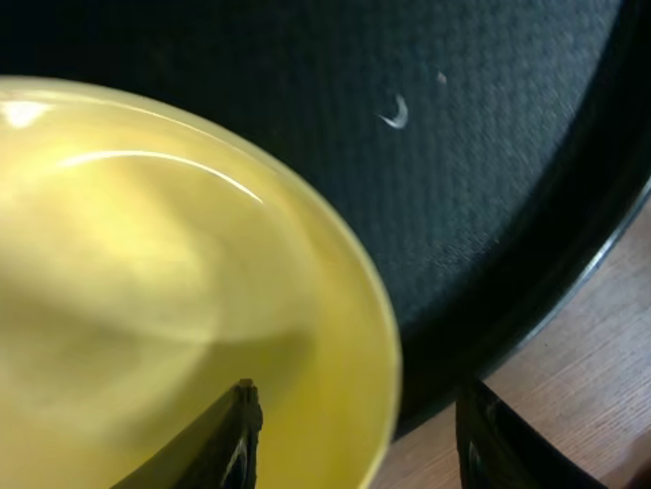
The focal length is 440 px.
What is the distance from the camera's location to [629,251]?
14.9 centimetres

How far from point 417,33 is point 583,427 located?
16.6 centimetres

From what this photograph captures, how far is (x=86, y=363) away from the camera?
0.447ft

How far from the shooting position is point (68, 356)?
13.5cm

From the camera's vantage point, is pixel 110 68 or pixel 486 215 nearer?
pixel 110 68

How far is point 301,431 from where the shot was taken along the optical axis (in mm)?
133

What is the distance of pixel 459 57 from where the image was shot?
121 mm

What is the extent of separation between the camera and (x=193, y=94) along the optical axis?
11.8 centimetres

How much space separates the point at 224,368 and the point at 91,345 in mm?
39

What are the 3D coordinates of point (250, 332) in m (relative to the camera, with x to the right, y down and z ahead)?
(-0.023, 0.027, 0.139)

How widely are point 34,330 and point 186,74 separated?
84mm

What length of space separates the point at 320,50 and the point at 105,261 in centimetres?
8.3

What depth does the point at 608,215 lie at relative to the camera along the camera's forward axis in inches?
4.98

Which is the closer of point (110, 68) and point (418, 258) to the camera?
point (110, 68)

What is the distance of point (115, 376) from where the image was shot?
13.9 centimetres

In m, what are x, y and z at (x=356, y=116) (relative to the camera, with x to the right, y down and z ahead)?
(0.009, -0.036, 0.124)

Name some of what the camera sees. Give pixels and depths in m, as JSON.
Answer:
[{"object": "round black tray", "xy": [537, 150], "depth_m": 0.132}, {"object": "yellow bowl", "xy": [115, 284], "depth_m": 0.130}]
